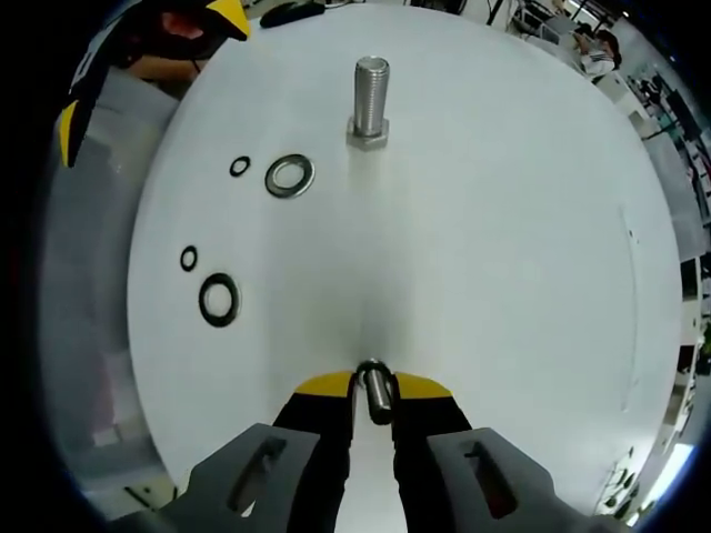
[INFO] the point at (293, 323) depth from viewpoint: 0.134 meters
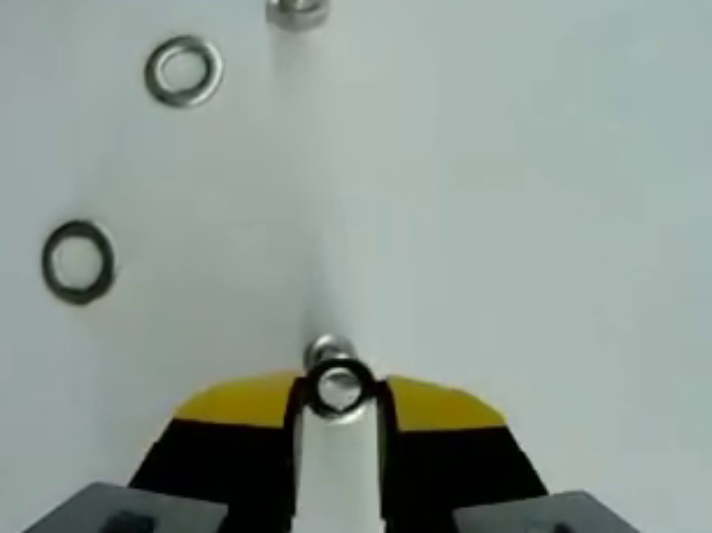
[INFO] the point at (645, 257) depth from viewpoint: 0.237 meters
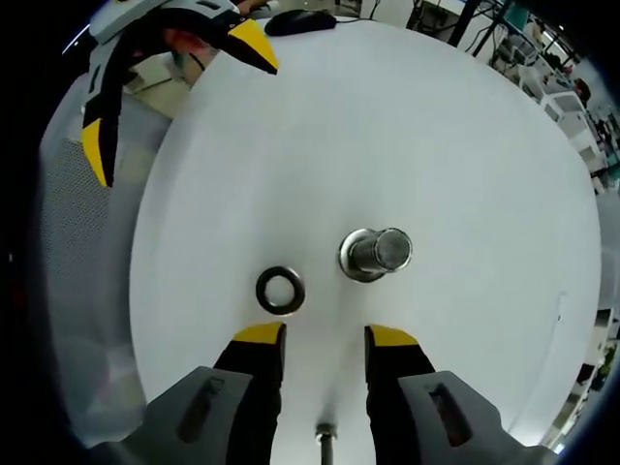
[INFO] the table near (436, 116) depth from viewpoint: 0.161 meters
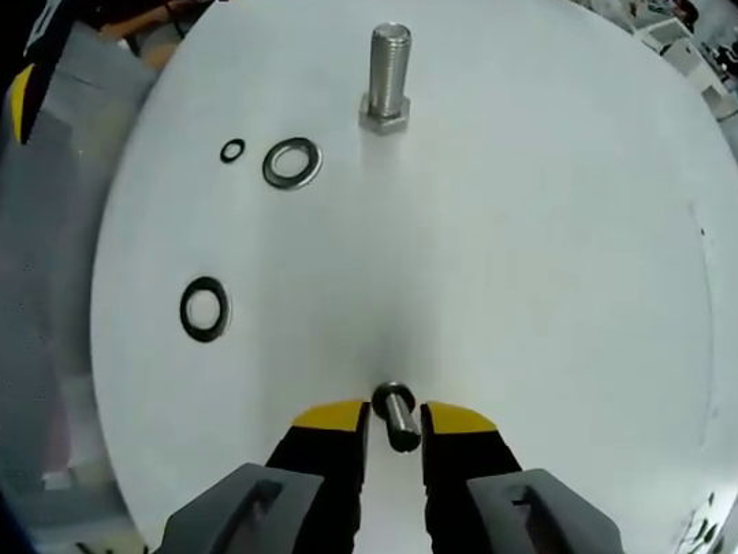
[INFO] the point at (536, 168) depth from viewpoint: 0.158 meters
